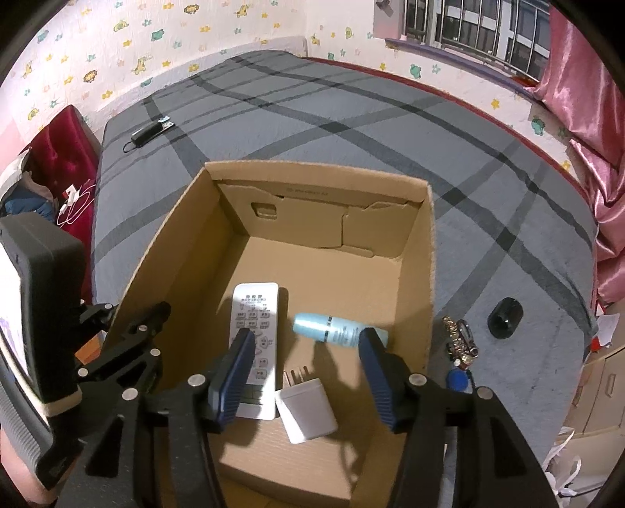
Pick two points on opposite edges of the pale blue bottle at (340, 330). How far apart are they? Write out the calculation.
Physical size ≈ 2.5 cm
Opposite edges: (337, 345), (343, 318)
Size in the image = √((343 − 337)² + (345 − 318)²) = 28 px
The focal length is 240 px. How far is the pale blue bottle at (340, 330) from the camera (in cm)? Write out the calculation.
Distance = focal length × physical size ÷ size in the image = 240 × 2.5 ÷ 28 = 21.4 cm
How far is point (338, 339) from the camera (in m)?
0.210
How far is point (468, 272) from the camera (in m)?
0.264
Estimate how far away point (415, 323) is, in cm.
15.3
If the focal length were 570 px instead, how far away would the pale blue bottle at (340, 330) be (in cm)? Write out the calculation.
Distance = focal length × physical size ÷ size in the image = 570 × 2.5 ÷ 28 = 50.9 cm
